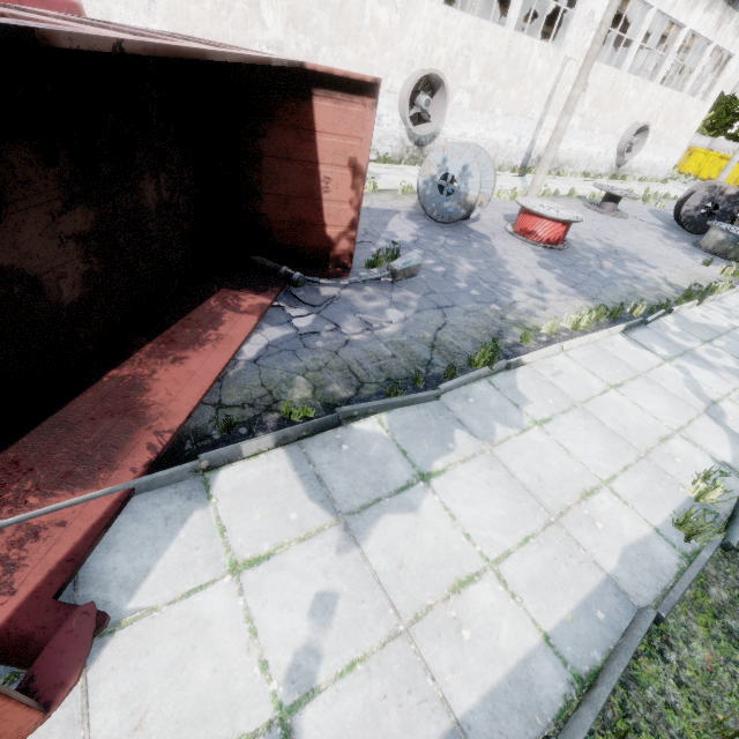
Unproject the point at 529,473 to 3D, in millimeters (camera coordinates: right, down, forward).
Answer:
(1846, 1206, 4266)

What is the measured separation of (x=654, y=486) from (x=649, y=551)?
101cm

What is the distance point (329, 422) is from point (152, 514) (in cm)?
186

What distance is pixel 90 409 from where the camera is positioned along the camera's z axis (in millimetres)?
3748

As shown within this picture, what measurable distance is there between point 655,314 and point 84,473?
10441 mm

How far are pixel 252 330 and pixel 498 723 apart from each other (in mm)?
4808

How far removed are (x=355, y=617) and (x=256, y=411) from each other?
7.67ft

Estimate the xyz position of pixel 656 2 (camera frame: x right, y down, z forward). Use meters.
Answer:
(14.56, -18.60, 18.75)

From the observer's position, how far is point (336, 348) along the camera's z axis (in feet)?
18.0

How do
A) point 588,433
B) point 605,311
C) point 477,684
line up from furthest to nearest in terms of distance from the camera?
point 605,311
point 588,433
point 477,684

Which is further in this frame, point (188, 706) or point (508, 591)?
point (508, 591)

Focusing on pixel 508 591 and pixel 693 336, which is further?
pixel 693 336

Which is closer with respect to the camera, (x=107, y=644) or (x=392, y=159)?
(x=107, y=644)

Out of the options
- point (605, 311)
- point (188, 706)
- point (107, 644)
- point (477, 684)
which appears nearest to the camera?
point (188, 706)

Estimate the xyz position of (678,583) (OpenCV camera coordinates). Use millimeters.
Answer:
(2862, 1985, 3424)

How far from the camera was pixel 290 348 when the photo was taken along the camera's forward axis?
17.3ft

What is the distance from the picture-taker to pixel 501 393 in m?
5.36

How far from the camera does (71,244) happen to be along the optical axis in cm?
362

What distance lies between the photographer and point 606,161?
24.7 meters

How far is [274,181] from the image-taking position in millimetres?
5961

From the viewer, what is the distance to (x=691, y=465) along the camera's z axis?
4.89 m

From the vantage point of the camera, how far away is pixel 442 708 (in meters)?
2.55

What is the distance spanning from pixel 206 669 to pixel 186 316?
4134 millimetres
